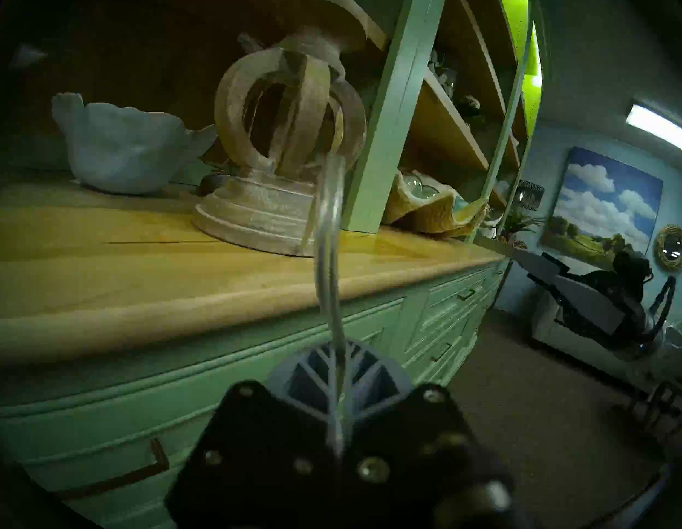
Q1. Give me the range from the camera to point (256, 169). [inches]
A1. Approximately 8.8 in

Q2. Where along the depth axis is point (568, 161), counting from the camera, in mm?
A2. Approximately 2758 mm

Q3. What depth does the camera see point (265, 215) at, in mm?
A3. Approximately 210 mm

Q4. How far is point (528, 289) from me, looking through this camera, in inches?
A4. Approximately 116.5 in

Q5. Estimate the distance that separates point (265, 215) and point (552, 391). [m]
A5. Approximately 2.269 m

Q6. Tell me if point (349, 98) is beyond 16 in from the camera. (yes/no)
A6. No

